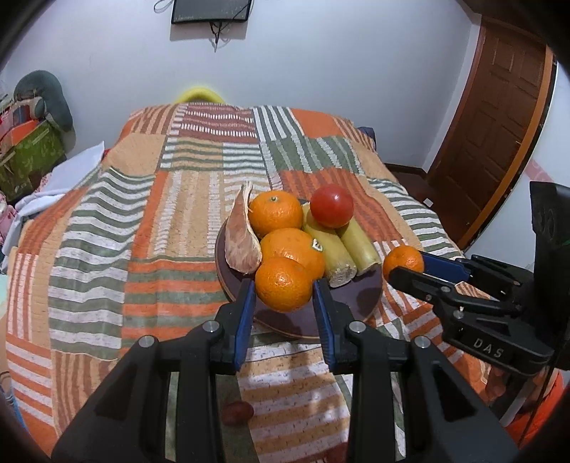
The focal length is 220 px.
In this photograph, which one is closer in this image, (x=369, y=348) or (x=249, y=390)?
(x=369, y=348)

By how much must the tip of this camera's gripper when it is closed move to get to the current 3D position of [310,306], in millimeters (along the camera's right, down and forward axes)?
(25, 42, 80)

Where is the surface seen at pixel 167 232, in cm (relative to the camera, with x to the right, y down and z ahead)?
(-14.1, 0.4, 23.4)

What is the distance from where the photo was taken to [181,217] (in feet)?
0.856

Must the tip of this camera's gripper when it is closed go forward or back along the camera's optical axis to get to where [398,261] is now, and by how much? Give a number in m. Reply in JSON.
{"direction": "forward", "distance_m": 0.026}

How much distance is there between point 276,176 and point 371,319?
0.903 ft

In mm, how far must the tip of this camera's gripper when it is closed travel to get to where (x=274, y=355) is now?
87

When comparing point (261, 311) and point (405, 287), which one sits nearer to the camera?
point (405, 287)

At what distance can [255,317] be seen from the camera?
7.00 inches

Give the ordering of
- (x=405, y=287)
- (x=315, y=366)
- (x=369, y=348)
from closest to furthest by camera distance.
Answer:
(x=369, y=348) → (x=405, y=287) → (x=315, y=366)

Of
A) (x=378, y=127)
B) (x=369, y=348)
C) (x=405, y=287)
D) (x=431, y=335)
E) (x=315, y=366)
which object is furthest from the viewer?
(x=378, y=127)

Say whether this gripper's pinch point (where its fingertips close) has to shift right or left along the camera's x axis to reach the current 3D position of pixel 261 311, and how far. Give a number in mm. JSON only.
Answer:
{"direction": "left", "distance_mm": 22}

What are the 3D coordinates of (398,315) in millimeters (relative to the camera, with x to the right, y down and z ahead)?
(134, 102, 223)

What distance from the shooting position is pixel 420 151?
177.2 cm

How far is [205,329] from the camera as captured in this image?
74mm

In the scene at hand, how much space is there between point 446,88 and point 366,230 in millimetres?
2060

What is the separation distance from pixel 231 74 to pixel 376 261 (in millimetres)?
1247

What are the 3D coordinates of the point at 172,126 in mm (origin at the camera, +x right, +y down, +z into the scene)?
(-244, -223, 389)

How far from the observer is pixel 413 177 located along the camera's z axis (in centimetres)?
189.2

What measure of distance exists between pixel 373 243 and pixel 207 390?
281 mm

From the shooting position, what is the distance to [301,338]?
6.80 inches

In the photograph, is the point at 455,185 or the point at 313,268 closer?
the point at 313,268

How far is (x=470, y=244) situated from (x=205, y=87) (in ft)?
6.007

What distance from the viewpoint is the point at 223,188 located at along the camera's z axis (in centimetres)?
32.8

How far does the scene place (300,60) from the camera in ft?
3.288

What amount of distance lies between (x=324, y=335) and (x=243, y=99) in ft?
4.402

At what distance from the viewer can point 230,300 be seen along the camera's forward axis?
0.656ft
